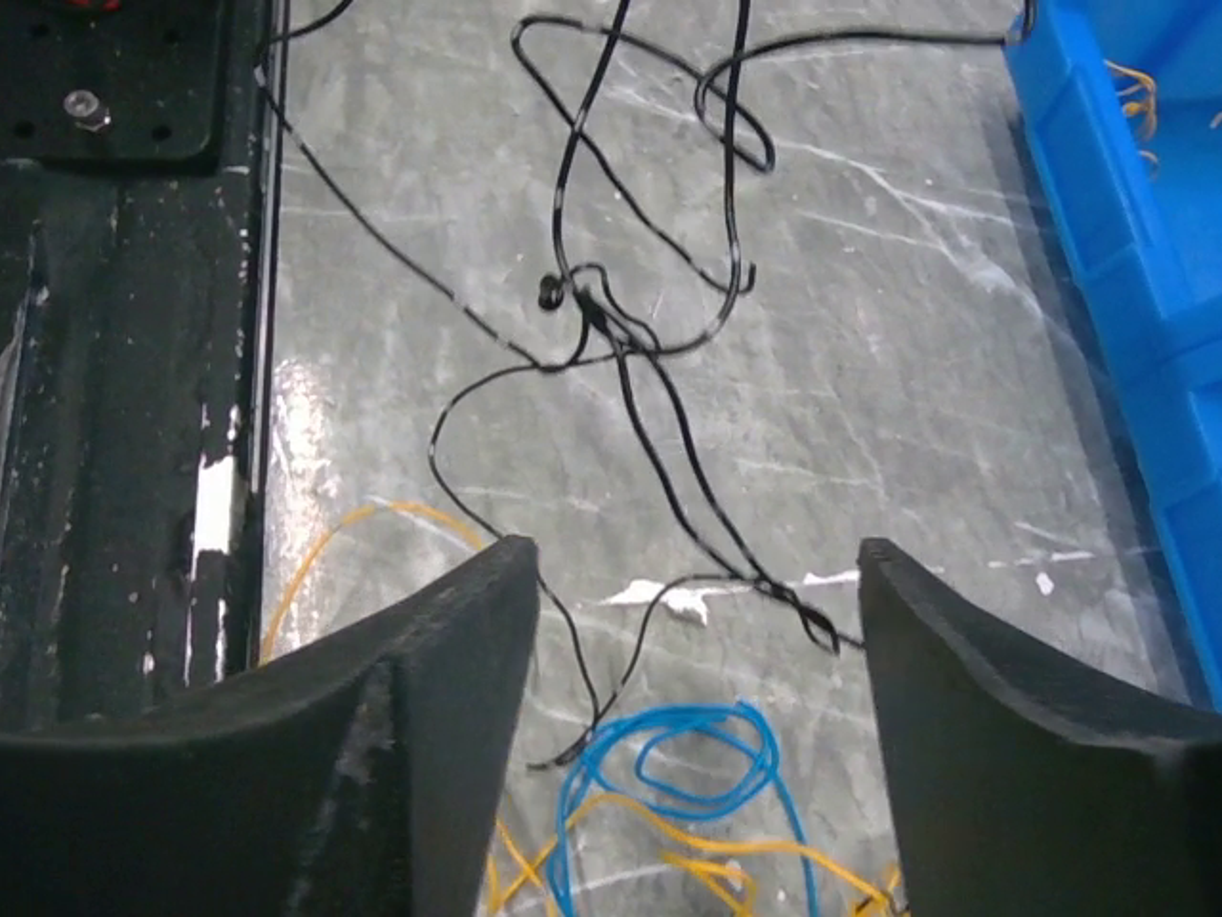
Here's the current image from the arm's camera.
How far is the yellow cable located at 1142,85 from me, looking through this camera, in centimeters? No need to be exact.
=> 32cm
